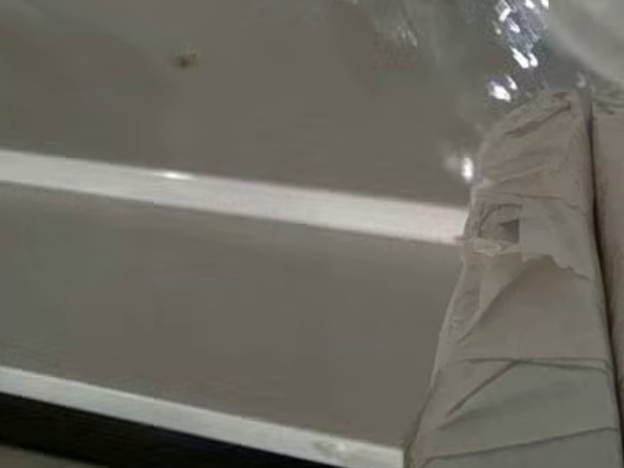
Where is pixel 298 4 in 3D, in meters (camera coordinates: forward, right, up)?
(0.280, -0.004, 0.072)

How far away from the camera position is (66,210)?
0.894 ft

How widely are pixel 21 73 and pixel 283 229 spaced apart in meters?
0.109

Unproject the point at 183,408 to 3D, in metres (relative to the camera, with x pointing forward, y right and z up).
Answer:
(0.225, -0.029, -0.041)

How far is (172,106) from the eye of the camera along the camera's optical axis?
26.9 centimetres

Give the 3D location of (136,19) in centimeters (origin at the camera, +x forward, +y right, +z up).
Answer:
(29.8, -5.4, 6.9)

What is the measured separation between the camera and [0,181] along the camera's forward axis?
0.285 metres

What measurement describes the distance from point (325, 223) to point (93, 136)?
0.076 meters

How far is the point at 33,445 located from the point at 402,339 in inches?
9.89

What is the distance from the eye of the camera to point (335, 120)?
0.247m

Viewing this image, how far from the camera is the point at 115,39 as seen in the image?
0.295 metres

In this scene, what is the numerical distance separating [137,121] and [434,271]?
3.97 inches

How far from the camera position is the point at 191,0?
0.970 ft

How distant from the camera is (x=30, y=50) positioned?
0.303 metres

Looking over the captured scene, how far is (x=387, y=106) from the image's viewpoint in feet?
0.804

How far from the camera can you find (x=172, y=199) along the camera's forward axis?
0.258 m

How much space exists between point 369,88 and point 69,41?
0.349 feet
